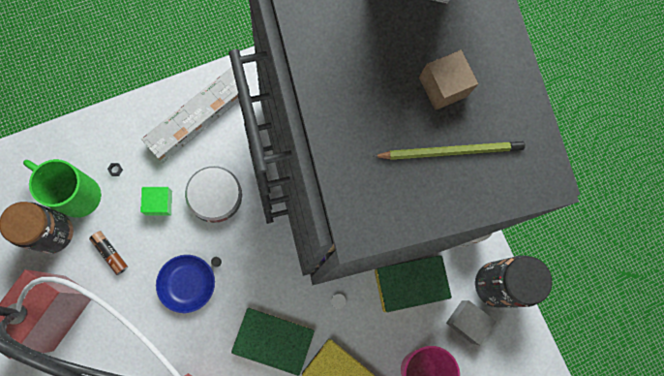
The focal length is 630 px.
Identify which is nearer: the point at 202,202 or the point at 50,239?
the point at 50,239

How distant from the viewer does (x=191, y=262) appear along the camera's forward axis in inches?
38.64

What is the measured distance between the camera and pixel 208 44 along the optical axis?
1823mm

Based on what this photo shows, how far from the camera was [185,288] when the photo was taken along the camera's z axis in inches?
38.51

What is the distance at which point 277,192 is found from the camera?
3.347 feet

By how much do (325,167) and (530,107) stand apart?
0.626ft

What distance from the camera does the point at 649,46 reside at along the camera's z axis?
6.339 feet

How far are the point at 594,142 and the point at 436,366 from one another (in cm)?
115.2

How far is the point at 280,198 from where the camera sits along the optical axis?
82.7cm

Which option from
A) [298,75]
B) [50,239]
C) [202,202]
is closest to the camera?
[298,75]

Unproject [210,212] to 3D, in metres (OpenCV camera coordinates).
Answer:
(-0.184, 0.037, 0.971)

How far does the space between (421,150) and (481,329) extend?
520 millimetres

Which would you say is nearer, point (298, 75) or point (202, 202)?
point (298, 75)

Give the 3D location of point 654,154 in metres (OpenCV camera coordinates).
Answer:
(0.970, -0.100, 1.866)

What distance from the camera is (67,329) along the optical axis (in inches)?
37.26

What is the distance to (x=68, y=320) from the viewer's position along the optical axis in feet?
3.025

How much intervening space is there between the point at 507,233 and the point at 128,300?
114.7 cm
